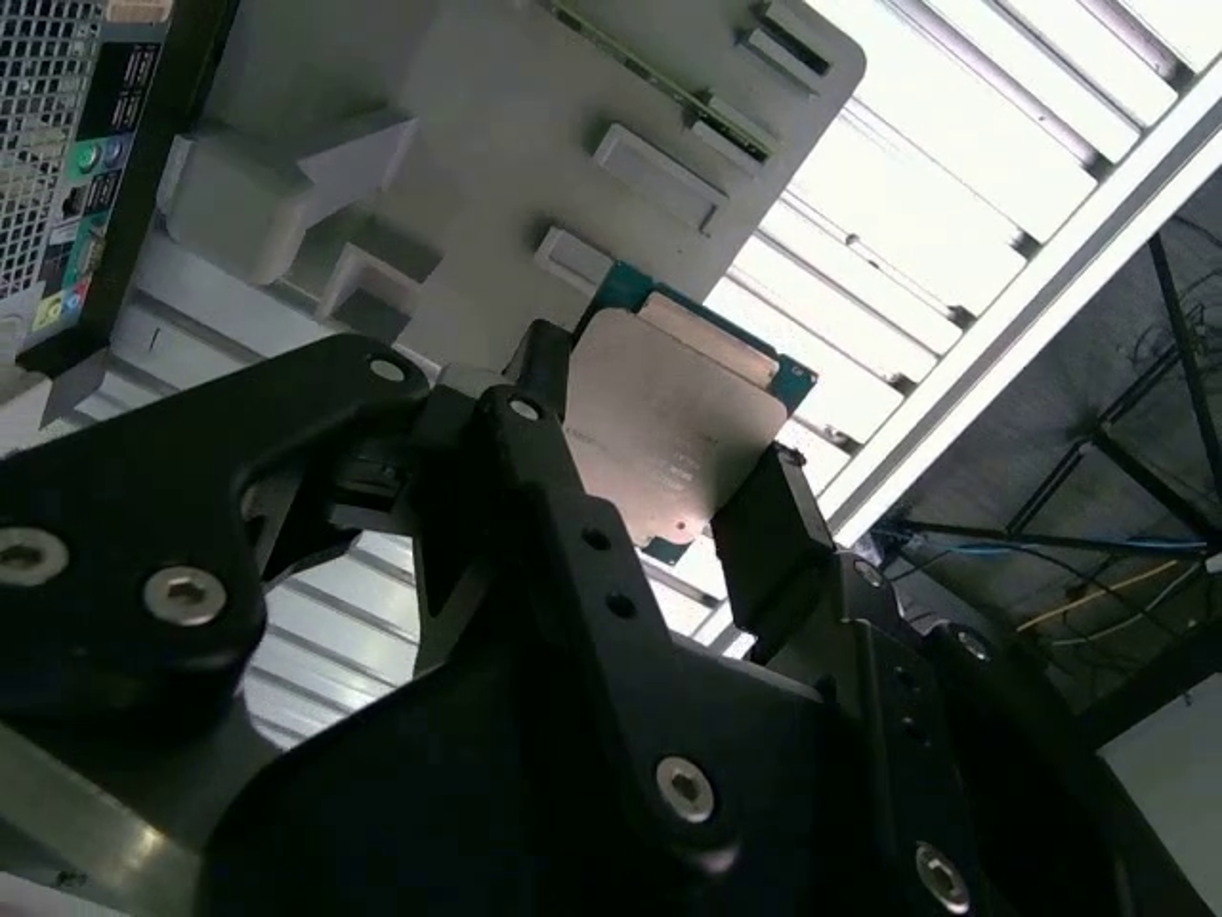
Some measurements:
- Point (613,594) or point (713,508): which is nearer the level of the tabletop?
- Point (713,508)
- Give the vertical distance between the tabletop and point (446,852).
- Approx. 29.5 cm
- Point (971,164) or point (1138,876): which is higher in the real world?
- Point (1138,876)
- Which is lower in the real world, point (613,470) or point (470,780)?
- Point (613,470)
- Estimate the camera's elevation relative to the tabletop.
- Approx. 33.1 cm
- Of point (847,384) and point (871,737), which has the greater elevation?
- Point (871,737)
